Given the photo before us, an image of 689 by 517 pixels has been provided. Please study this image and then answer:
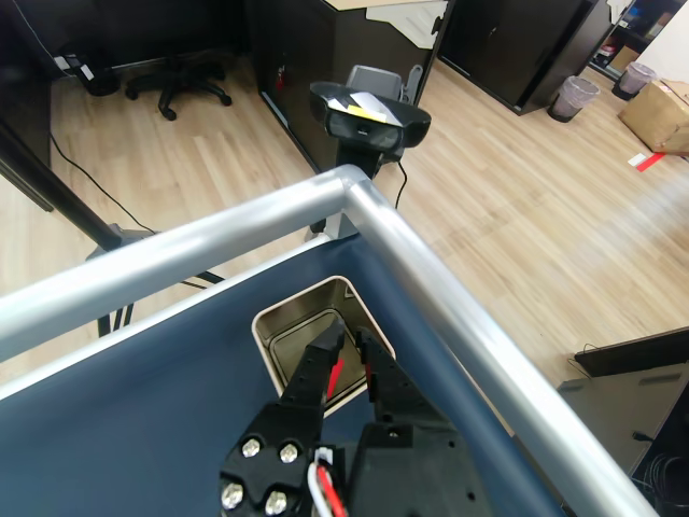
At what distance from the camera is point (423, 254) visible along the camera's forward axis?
201mm

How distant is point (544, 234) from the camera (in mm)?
1178

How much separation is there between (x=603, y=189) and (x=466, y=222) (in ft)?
2.91

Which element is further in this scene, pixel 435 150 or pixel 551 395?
pixel 435 150

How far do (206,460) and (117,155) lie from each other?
1260mm

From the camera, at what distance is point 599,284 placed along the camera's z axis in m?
1.09

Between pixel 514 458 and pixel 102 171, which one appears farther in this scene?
pixel 102 171

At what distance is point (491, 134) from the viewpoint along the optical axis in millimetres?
1491

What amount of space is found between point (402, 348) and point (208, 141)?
120.9 cm

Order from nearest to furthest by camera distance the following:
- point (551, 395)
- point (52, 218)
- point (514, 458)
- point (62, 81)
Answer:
point (551, 395) < point (514, 458) < point (52, 218) < point (62, 81)

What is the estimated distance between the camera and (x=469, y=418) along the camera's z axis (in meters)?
0.25

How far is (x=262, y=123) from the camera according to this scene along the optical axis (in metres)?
1.23

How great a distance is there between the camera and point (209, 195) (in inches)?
39.32

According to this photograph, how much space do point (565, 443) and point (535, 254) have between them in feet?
3.94

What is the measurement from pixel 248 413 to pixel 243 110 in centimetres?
136.3

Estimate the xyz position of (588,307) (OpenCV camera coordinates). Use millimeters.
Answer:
(995, 192, 1034)

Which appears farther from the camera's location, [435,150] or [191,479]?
[435,150]

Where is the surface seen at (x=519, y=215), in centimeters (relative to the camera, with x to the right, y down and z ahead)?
(84.1, -19.6, 121.2)

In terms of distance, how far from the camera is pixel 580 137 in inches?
62.05

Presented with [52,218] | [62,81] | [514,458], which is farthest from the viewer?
[62,81]

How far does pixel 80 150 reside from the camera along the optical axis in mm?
1036

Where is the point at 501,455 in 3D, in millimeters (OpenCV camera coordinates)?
(148, 176, 236)

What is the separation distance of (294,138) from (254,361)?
43.51 inches
